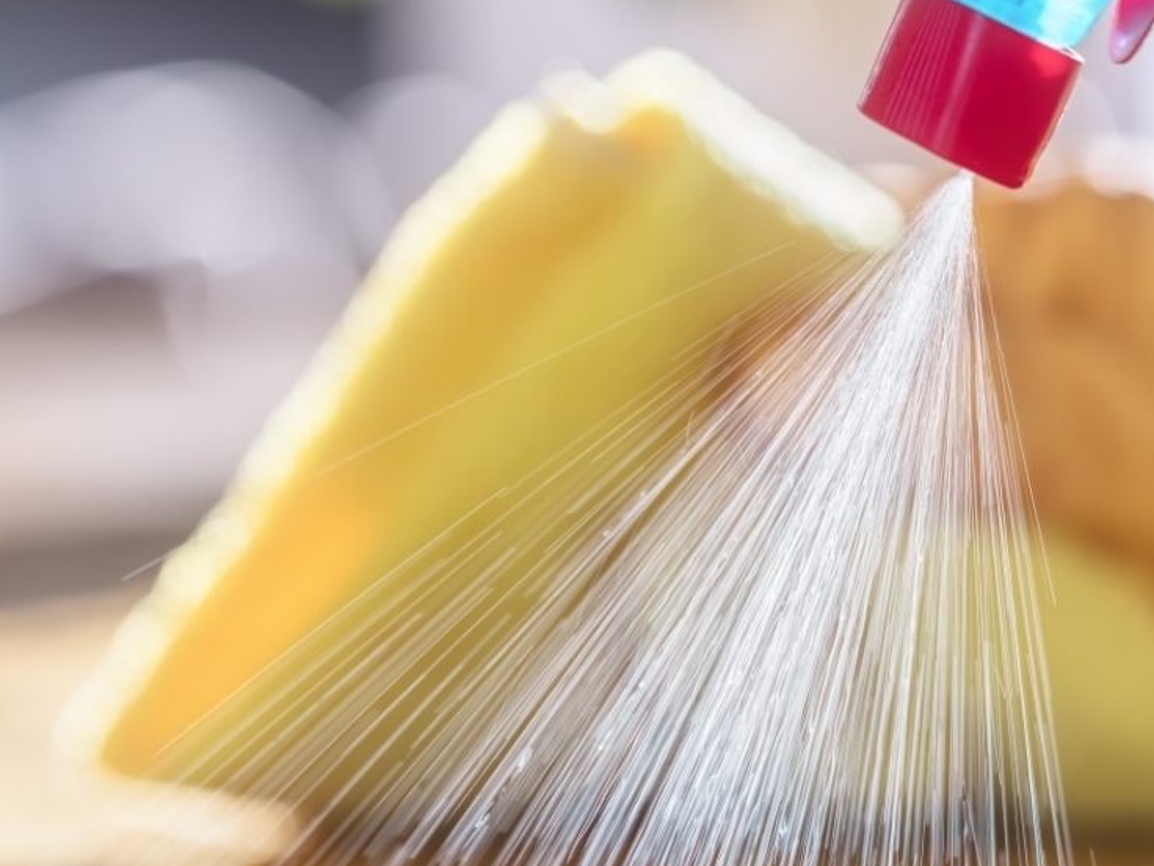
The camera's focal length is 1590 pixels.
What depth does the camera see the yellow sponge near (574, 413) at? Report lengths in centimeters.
22.8
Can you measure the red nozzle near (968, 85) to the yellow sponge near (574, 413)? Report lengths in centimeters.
9.6
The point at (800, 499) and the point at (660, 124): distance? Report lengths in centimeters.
6.5
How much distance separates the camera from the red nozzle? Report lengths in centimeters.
14.9
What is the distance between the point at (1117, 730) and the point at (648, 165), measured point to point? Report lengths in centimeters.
10.6
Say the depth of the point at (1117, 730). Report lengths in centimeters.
21.8
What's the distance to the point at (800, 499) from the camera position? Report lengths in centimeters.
21.7
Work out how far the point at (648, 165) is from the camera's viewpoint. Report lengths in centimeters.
24.1
